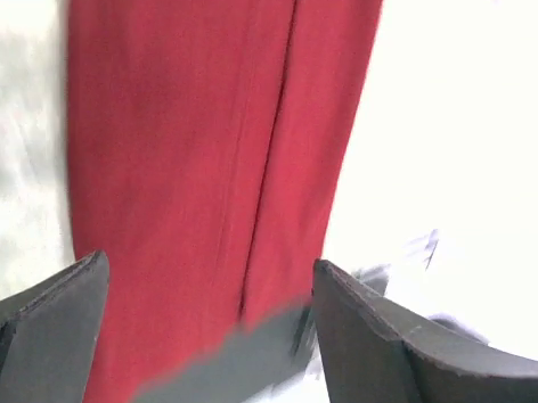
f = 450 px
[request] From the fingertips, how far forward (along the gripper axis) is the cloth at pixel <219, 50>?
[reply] around 14.7 cm
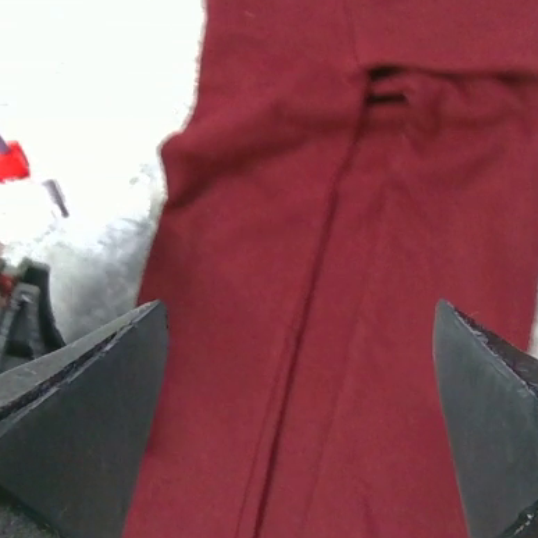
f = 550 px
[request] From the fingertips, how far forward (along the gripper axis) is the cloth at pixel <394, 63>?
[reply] around 20.4 cm
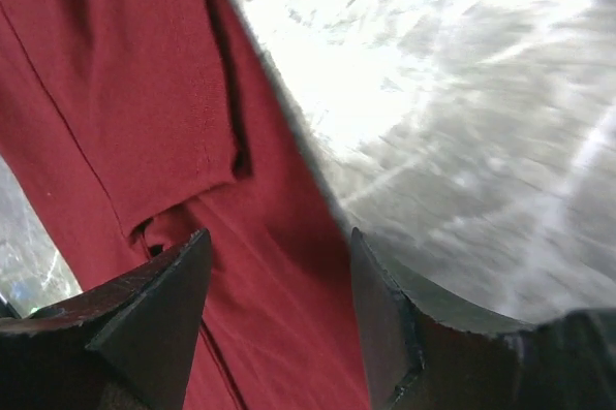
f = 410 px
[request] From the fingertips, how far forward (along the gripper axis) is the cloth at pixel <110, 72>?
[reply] around 8.5 cm
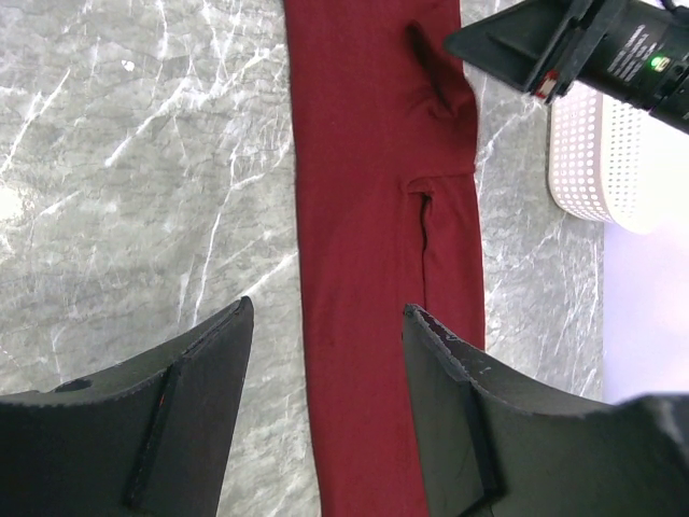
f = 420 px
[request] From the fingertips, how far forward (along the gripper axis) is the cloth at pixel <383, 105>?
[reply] around 28.4 cm
